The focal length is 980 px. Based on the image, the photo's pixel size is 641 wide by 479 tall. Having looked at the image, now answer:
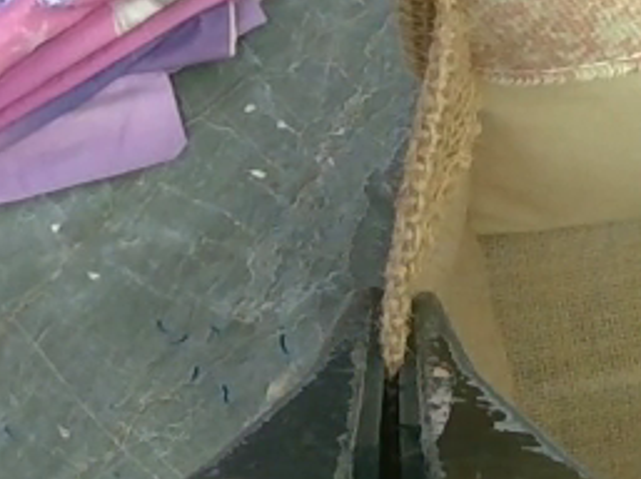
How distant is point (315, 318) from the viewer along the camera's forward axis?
1.210ft

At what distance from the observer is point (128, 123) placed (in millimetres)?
377

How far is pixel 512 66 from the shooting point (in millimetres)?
153

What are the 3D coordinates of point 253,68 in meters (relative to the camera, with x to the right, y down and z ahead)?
(-0.026, -0.068, 0.385)

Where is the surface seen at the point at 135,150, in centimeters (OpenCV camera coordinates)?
(-7.0, -3.4, 37.8)

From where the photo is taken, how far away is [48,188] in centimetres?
38.1

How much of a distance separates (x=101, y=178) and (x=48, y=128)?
0.03m

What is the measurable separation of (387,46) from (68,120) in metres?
0.13

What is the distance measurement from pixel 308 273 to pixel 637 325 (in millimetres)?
124

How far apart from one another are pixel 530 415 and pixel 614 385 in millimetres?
33

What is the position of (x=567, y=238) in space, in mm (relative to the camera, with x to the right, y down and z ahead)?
(91, -1, 352)

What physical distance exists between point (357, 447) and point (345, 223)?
0.28 m

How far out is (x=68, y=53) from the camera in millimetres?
358

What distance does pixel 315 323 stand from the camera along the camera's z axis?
1.209 ft

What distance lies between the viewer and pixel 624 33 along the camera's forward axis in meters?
0.15

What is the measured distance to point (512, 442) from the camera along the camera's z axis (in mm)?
89

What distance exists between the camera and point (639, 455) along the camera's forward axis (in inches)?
13.62

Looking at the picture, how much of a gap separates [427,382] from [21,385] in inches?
11.72
